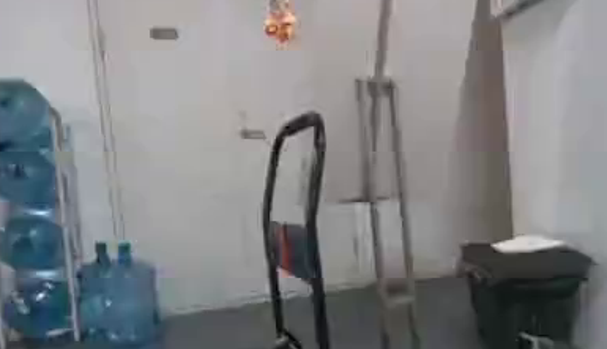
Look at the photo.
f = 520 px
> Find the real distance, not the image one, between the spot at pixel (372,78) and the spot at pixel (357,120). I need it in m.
It comes to 0.13m.
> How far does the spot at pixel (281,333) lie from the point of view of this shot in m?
Somewhere near 1.64m.
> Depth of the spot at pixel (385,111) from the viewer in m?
Somewhere near 1.60m.
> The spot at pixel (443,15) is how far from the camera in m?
That's 1.62m.
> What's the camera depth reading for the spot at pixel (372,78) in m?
The spot at pixel (372,78) sits about 1.57m away.
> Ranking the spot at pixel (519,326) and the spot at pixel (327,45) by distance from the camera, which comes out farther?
The spot at pixel (519,326) is farther.
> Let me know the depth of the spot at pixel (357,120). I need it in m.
Its depth is about 1.56m.
